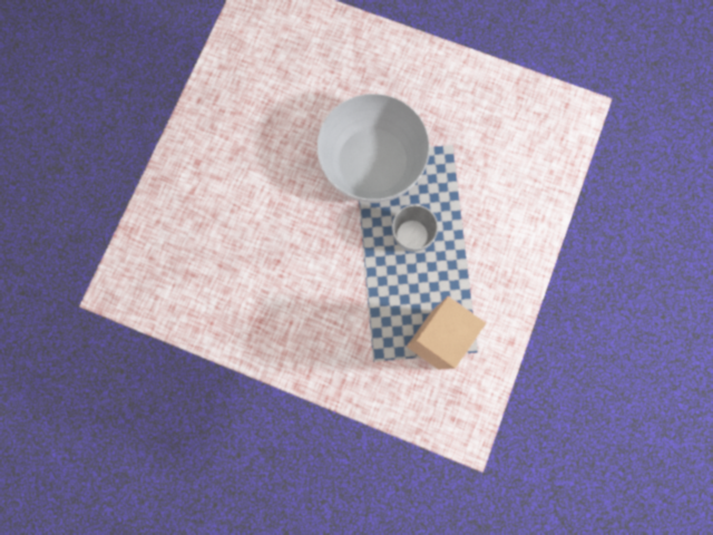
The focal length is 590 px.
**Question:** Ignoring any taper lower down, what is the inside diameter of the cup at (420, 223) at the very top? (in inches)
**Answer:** 3 inches.

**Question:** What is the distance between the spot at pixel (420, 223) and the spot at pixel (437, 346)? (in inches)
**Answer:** 13 inches.

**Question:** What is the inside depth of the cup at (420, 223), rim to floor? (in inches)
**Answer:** 3 inches.

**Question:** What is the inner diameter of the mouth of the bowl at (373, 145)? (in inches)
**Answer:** 8 inches.

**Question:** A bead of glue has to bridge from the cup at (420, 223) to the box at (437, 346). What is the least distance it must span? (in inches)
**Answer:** 4 inches.

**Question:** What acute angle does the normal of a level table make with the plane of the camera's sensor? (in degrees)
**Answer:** 80 degrees.

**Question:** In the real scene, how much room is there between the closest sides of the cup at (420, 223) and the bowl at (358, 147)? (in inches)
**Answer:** 1 inch.

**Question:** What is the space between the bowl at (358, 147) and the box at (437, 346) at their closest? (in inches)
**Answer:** 9 inches.

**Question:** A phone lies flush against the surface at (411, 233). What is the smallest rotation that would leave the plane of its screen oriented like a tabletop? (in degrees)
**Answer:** 0 degrees.

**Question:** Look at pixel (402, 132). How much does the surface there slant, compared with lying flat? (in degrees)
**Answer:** 49 degrees.

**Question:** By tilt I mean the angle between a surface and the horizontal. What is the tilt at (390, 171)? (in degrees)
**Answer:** 0 degrees.

